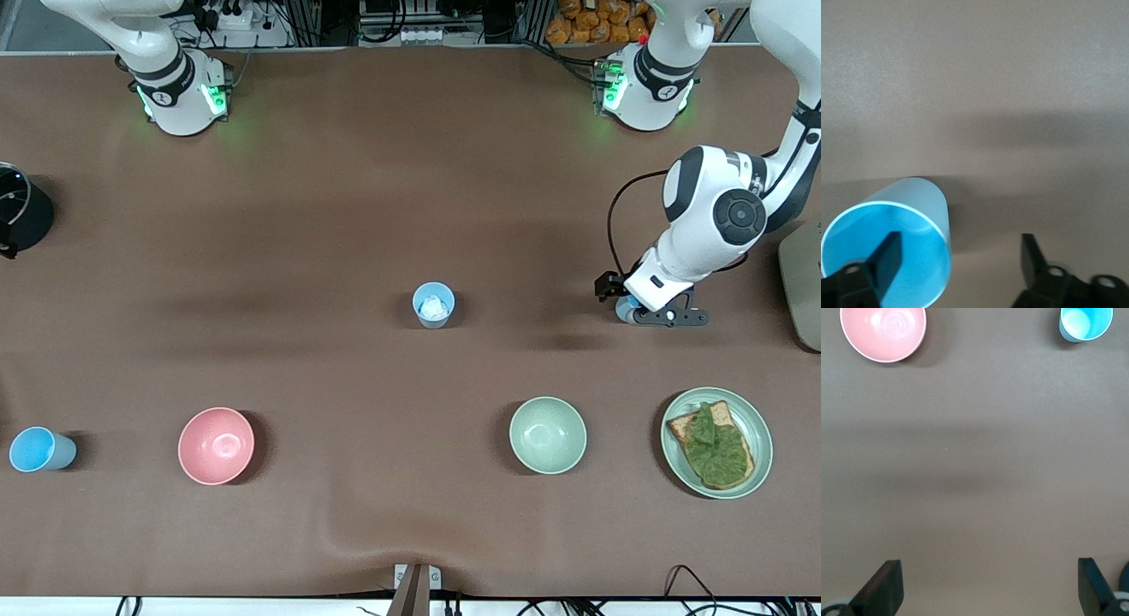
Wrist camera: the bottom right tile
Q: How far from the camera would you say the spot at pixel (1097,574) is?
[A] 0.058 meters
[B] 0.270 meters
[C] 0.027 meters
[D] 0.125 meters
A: [D]
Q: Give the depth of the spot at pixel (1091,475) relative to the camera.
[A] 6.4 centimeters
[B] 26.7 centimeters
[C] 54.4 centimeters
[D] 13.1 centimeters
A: [C]
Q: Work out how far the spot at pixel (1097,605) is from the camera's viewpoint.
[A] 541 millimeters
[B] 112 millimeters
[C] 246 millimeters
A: [B]
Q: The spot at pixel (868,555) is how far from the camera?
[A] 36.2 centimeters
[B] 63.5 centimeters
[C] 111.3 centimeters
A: [B]
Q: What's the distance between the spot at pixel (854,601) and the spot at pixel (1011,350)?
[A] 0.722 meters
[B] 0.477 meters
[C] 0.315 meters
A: [B]
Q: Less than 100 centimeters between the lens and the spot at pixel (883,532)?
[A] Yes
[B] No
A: [A]
